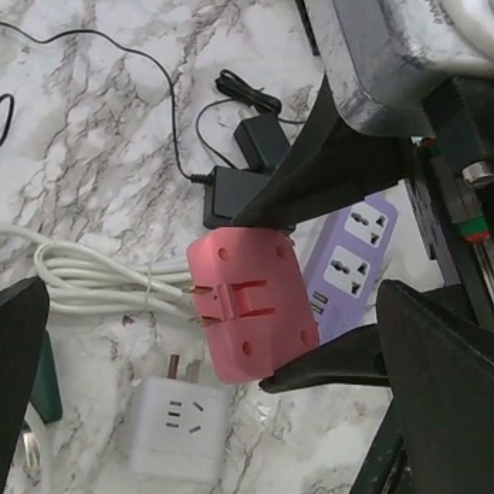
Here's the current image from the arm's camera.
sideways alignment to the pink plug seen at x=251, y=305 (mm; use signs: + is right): 13
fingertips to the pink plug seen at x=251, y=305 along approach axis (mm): 41
